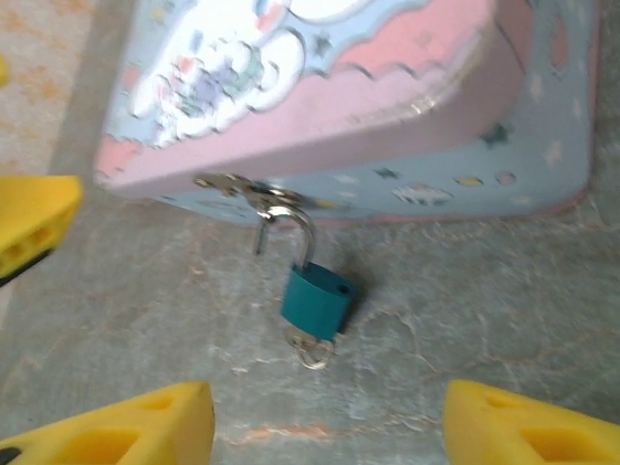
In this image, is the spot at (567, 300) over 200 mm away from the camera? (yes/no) No.
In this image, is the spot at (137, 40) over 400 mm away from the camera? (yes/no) No.
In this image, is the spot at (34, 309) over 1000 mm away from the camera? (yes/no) No.
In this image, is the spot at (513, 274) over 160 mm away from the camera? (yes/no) No.
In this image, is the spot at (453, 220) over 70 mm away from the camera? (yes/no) Yes.
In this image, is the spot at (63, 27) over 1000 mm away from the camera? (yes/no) No.
